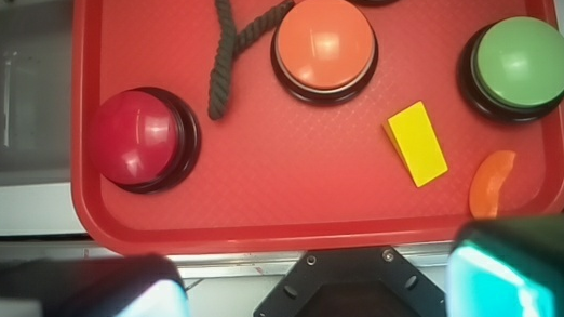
> As the camera sees it, how much left or right, up or down, and forward or back does the red button near (132, 136) need to travel to get to the orange-topped button near (324, 42)? Use cm. Roughly is fine. Use signs: + is right and down and forward.
[14, -7, 1]
> Is the red button near (132, 136) too wide to grasp if the fingers open to 10cm?
No
